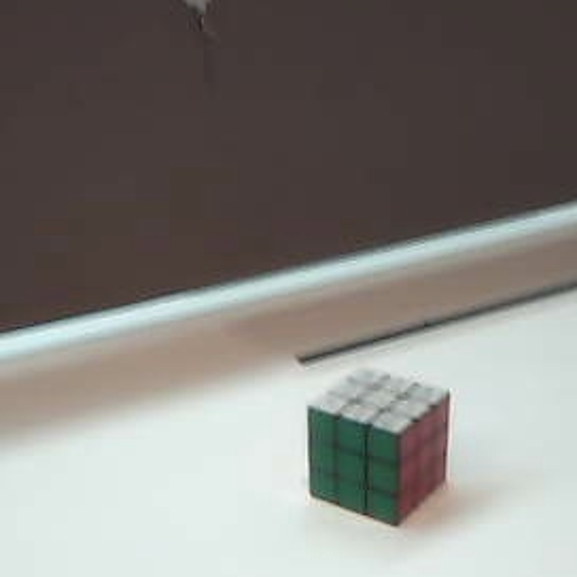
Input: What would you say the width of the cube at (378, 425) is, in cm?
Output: 7.7
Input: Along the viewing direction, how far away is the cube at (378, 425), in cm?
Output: 49.0
